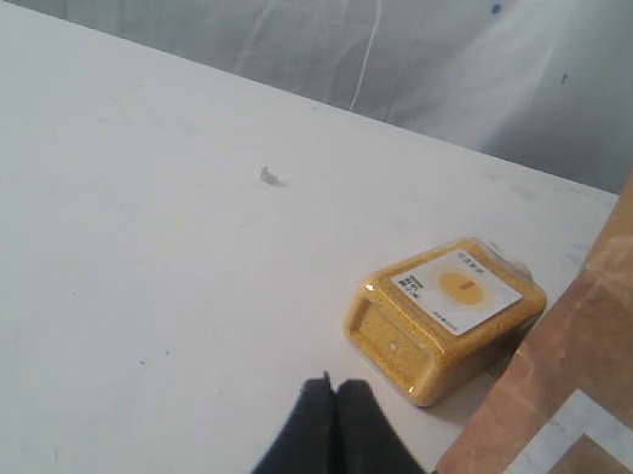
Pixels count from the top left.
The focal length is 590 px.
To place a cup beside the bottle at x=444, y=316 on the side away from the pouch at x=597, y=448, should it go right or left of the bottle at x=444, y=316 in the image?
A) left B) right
A
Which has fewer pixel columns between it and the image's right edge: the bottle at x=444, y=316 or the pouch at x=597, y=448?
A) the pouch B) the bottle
A
